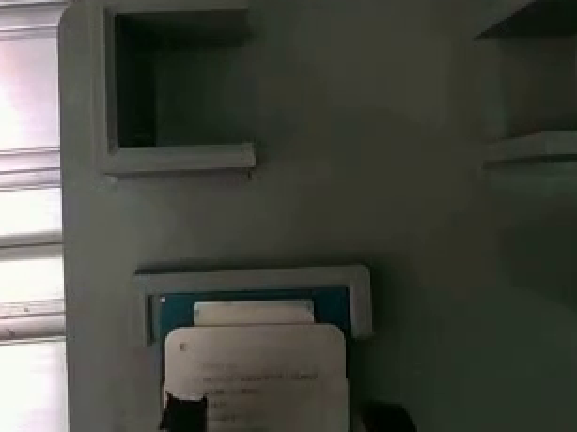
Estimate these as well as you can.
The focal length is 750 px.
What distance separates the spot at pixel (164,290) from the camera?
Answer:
178 mm
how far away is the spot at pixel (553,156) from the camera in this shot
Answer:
176 mm
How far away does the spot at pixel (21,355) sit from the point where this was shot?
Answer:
192 mm
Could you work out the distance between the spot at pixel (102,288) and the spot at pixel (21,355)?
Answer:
29 mm
